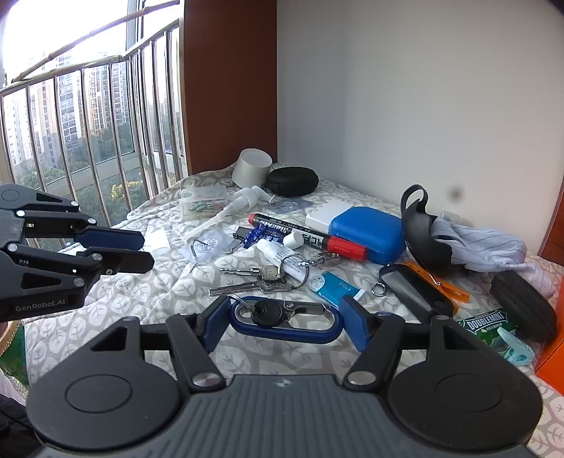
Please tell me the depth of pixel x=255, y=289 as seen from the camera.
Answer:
around 200 millimeters
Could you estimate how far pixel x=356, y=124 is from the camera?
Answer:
around 387 millimeters
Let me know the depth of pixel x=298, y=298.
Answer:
around 191 millimeters
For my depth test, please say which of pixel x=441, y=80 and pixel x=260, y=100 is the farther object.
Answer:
pixel x=260, y=100
